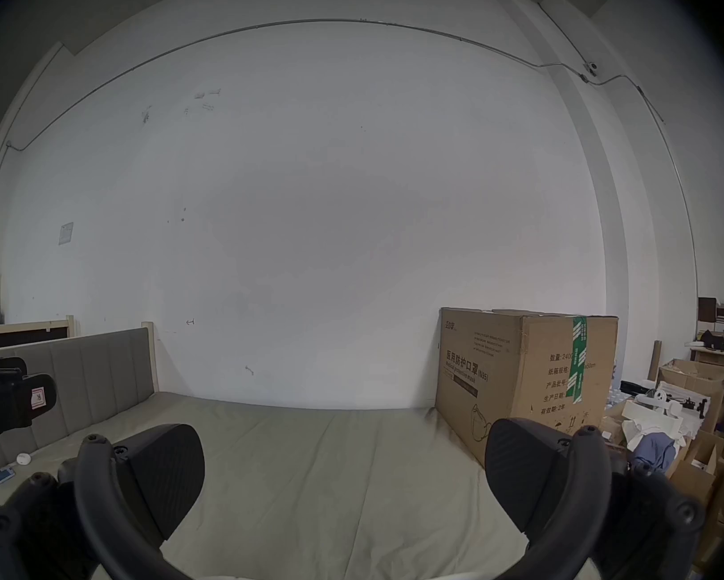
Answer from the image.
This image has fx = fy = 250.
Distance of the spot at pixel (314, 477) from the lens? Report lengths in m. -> Roughly 0.580 metres.
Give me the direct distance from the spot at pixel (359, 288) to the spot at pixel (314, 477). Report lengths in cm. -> approx 80.1 centimetres
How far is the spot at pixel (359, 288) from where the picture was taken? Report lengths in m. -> Approximately 1.160 metres.
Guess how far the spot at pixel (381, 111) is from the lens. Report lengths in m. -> About 1.205 metres.
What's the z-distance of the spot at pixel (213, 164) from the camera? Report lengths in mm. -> Around 1123 millimetres.
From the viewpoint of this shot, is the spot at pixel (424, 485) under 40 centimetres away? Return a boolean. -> false
